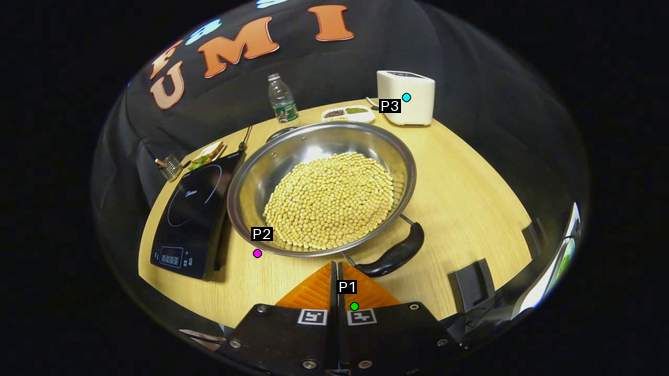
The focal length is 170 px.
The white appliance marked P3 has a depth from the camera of 0.292 metres.
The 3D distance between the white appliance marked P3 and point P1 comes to 0.410 metres.
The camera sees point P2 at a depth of 0.190 metres.
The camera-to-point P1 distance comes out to 0.076 metres.
